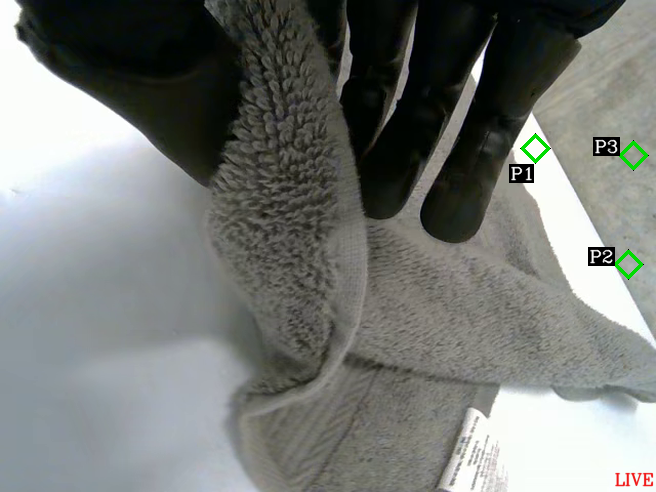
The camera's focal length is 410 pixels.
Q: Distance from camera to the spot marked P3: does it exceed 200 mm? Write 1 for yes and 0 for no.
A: 1
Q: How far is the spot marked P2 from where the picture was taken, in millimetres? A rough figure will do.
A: 515 mm.
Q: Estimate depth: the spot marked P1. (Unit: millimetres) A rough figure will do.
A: 526 mm.
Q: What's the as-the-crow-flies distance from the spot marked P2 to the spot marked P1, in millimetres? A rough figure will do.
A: 192 mm.
